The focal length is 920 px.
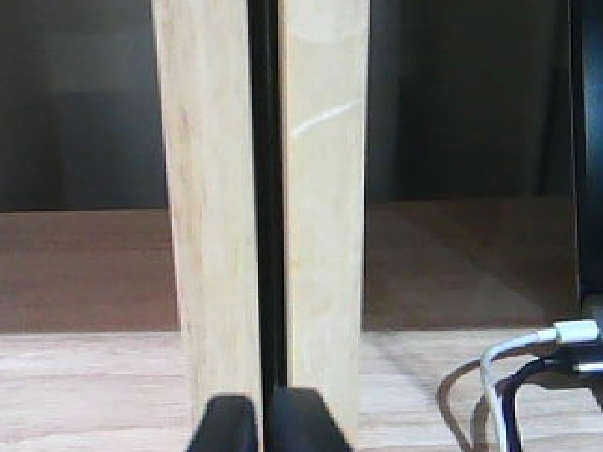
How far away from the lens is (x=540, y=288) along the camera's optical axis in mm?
451

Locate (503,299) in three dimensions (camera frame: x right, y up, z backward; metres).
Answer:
(0.095, -0.035, -0.443)

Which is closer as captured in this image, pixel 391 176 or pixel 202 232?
pixel 202 232

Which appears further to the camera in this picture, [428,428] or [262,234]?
[428,428]

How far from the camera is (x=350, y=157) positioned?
0.195 metres

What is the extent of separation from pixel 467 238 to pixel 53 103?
27.7cm

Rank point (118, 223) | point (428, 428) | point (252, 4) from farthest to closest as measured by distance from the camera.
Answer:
1. point (118, 223)
2. point (428, 428)
3. point (252, 4)

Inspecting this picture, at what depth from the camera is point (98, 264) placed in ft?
1.576

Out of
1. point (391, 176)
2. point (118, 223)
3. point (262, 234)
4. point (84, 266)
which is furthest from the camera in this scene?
point (391, 176)

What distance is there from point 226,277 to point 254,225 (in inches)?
0.55

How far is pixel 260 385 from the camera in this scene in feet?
0.713

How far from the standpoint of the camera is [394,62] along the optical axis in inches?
22.36

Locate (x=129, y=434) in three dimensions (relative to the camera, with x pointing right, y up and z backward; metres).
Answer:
(-0.067, -0.081, -0.360)

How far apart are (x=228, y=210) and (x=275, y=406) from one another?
0.290 feet

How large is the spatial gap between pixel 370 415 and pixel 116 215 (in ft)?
0.755

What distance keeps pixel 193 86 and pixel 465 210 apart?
0.369 meters

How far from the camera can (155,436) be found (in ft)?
1.176

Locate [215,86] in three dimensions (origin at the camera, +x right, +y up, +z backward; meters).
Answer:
(-0.017, 0.028, -0.184)

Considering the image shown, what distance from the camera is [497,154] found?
1.962 feet

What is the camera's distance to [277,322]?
0.215 meters

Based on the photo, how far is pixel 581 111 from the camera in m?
0.413

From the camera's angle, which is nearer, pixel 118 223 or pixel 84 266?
pixel 84 266

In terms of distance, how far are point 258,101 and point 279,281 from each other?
0.142 ft
